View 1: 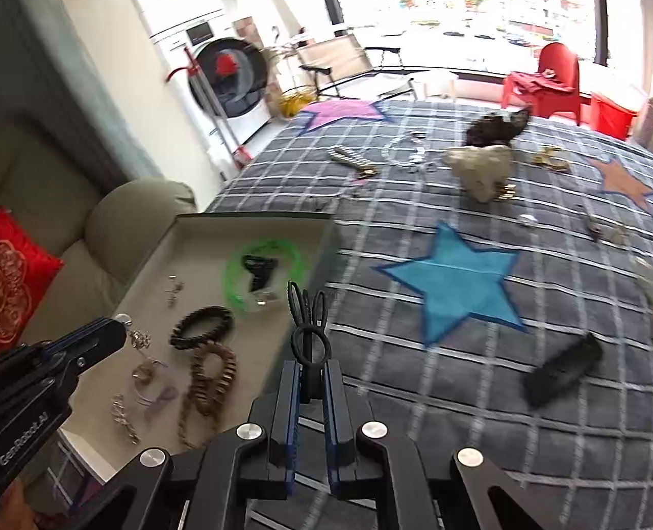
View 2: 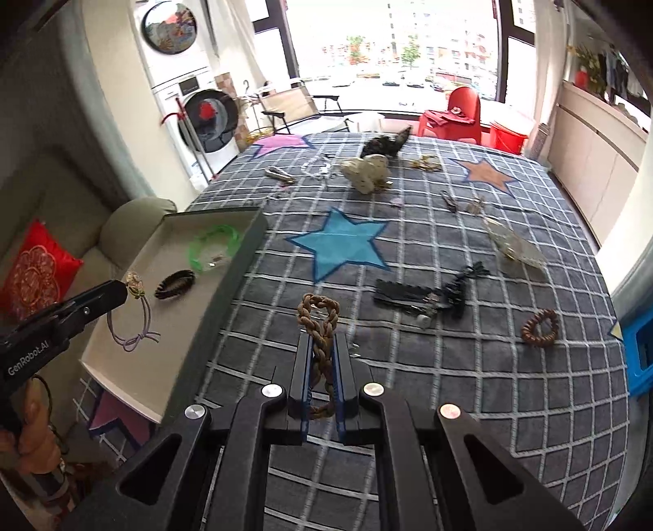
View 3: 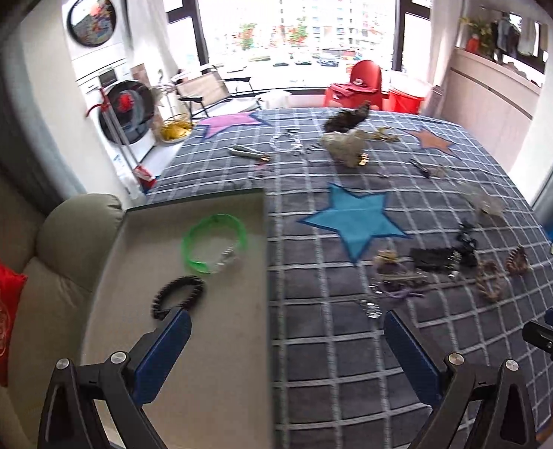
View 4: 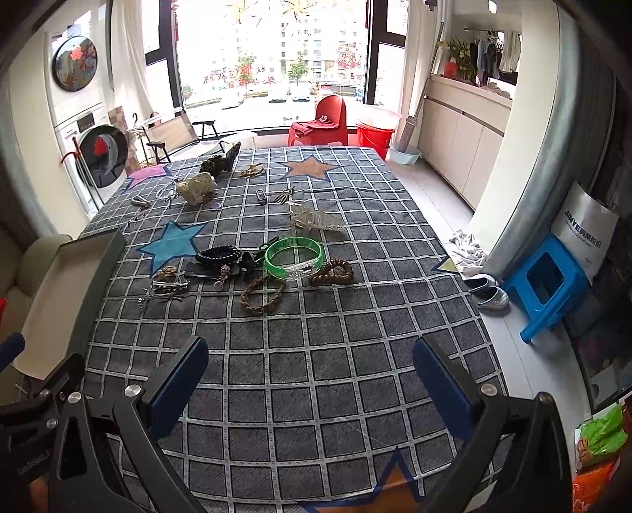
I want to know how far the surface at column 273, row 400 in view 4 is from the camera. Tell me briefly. The depth is 20.5 cm.
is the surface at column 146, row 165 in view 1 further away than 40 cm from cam Yes.
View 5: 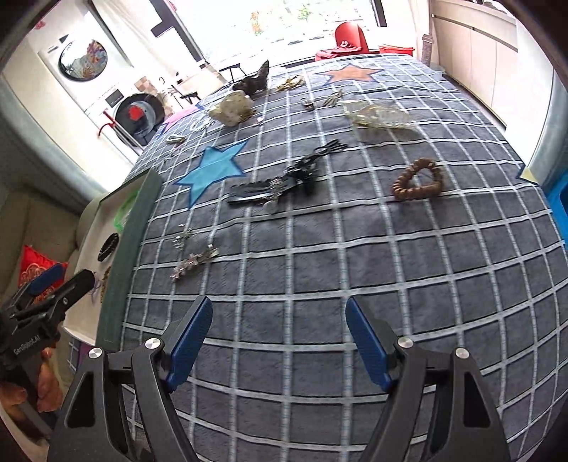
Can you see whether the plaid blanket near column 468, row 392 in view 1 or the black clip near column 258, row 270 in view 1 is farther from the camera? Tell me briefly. I think the black clip.
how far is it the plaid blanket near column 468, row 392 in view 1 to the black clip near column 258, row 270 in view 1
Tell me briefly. That's roughly 19.8 cm.
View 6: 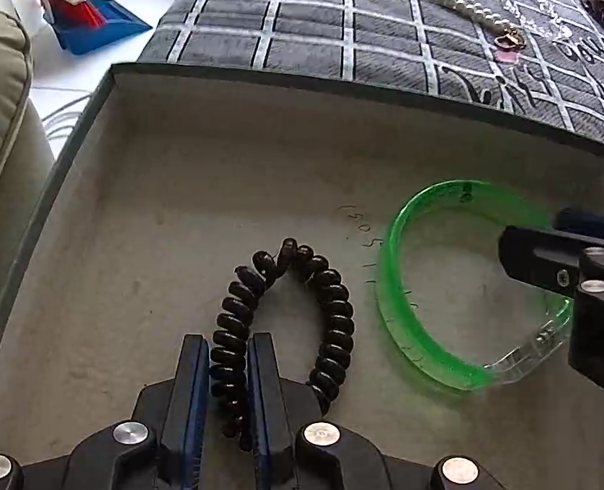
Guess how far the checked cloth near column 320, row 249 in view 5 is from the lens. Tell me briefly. Close to 17.4 cm.
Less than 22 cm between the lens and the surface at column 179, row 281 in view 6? Yes.
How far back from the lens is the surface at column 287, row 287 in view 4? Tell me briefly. The surface at column 287, row 287 in view 4 sits about 29.5 cm away.
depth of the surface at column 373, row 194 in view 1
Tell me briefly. Looks like 34.2 cm.
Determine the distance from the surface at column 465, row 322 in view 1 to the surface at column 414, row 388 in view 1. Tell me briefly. Around 6.5 cm, point to point.
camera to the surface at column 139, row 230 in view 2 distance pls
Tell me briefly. Its depth is about 54.3 cm.
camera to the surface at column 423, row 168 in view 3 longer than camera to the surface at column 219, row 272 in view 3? Yes.
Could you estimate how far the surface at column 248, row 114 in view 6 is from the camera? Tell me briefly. 15.7 cm, roughly.
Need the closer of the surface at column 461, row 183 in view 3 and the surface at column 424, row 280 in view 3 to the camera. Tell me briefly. I'd say the surface at column 424, row 280 in view 3.
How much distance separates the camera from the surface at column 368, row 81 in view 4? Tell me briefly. Estimated at 160.2 cm.
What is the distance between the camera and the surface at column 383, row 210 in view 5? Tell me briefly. The camera is 16.9 cm from the surface at column 383, row 210 in view 5.
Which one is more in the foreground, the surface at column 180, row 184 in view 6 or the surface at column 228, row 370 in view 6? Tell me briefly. That would be the surface at column 228, row 370 in view 6.
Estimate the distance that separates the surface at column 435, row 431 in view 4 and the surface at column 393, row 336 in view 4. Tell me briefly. I'd say 11.7 cm.
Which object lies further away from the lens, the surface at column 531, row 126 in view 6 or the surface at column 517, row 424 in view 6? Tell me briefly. The surface at column 531, row 126 in view 6, I'd say.
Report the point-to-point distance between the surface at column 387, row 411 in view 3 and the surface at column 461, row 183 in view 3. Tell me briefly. About 37.5 cm apart.
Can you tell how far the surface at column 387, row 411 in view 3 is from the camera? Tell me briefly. Roughly 12.8 cm.
